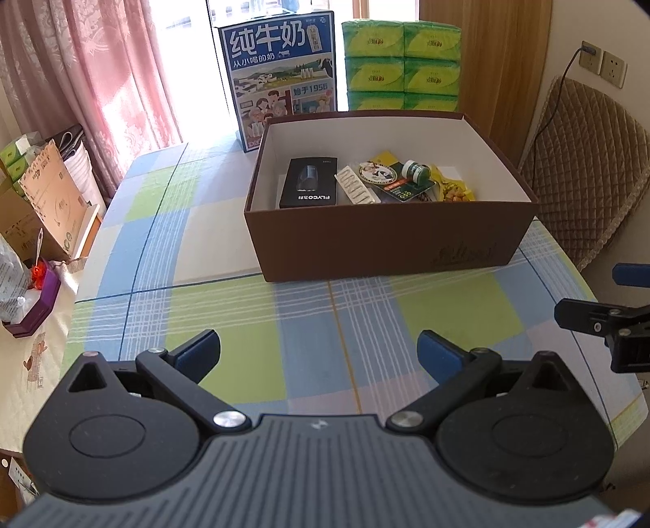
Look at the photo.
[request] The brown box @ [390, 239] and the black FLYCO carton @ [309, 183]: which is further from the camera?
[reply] The black FLYCO carton is further.
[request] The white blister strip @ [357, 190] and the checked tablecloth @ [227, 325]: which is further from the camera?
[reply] The white blister strip is further.
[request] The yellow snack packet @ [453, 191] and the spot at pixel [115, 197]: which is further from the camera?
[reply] The spot at pixel [115, 197] is further.
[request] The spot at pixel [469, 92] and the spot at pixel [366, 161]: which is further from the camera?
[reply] The spot at pixel [469, 92] is further.
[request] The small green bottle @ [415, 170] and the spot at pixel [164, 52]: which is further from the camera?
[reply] The spot at pixel [164, 52] is further.
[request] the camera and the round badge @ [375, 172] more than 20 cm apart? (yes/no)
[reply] yes
